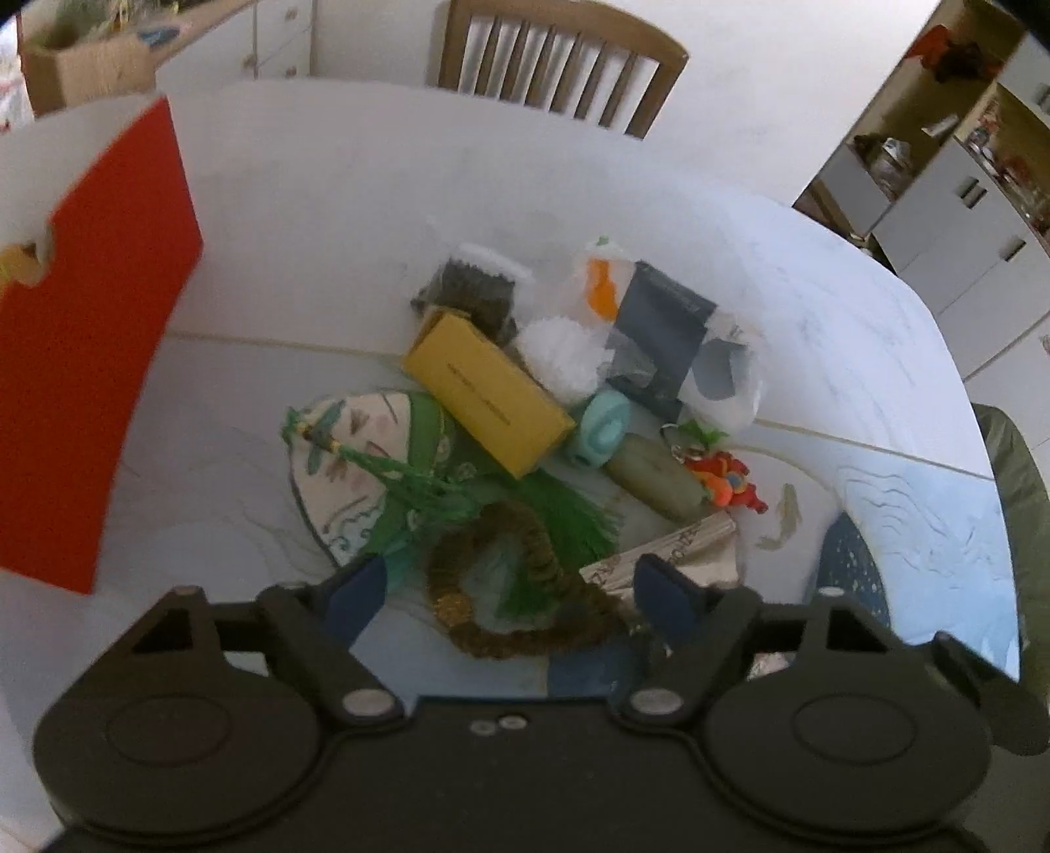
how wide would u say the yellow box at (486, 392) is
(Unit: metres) 0.031 m
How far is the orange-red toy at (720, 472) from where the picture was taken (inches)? 9.0 in
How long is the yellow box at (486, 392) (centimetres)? 7.4 cm
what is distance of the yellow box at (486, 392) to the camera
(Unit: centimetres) 19.0 cm
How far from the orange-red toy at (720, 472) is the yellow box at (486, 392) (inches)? 4.9 in
